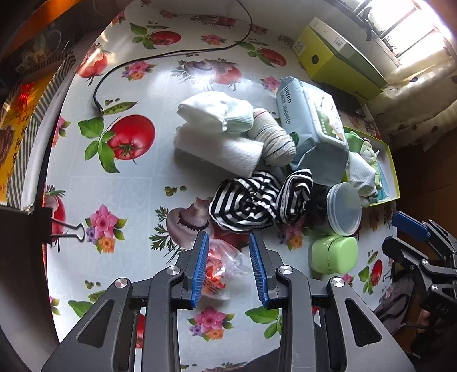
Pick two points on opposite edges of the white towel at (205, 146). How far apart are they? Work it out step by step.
Actual span: about 10.0 cm
Opposite edges: (174, 137), (258, 161)
Apparent span = sqrt((258 - 174)^2 + (161 - 137)^2) = 87 px
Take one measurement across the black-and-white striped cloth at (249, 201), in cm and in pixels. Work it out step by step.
Actual span: about 8.4 cm
Opposite edges: (209, 211), (277, 195)
Apparent span = sqrt((277 - 209)^2 + (211 - 195)^2) = 70 px
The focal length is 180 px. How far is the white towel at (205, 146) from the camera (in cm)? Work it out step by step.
Distance from the camera = focal length * actual span / apparent span = 180 * 10.0 / 87 = 20.7 cm
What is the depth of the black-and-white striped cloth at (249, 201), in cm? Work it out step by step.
Distance from the camera = focal length * actual span / apparent span = 180 * 8.4 / 70 = 21.6 cm
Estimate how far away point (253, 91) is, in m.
0.261
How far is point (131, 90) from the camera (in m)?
0.205
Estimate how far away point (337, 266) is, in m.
0.172
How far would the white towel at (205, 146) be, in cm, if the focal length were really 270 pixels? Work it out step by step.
Distance from the camera = focal length * actual span / apparent span = 270 * 10.0 / 87 = 31.0 cm
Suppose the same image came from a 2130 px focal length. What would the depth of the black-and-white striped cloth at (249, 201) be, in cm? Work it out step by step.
Distance from the camera = focal length * actual span / apparent span = 2130 * 8.4 / 70 = 255.6 cm
